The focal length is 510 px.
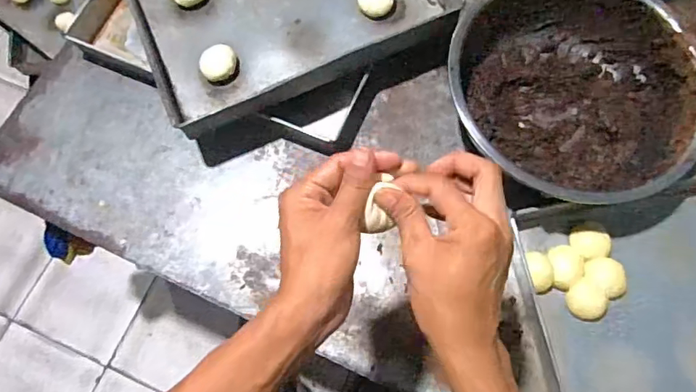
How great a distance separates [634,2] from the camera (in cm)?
70.2

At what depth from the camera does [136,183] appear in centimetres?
75.9

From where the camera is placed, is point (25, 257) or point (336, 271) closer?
point (336, 271)

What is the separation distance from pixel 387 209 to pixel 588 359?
17.92 inches

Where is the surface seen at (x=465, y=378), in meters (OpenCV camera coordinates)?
(0.080, 0.121, 0.355)

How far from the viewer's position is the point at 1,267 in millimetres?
1513

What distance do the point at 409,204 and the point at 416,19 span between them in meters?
0.460

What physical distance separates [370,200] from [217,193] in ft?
1.372

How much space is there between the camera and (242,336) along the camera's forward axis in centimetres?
35.0

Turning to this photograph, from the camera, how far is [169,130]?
76.6cm

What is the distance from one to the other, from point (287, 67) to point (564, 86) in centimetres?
43.7

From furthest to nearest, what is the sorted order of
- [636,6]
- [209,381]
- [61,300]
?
1. [61,300]
2. [636,6]
3. [209,381]

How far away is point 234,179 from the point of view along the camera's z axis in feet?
2.475

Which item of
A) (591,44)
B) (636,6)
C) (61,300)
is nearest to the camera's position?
(636,6)

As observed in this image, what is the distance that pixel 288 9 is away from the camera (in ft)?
2.543

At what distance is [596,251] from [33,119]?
0.849 metres

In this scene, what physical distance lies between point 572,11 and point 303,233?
61.7cm

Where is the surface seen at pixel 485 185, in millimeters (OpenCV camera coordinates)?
(104, -9, 381)

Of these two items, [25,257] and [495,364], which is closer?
[495,364]

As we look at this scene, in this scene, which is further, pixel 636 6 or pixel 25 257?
pixel 25 257

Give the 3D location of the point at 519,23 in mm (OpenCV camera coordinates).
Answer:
(264, -266, 749)

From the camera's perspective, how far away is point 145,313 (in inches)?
57.14

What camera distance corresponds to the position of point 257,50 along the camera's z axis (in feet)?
2.472
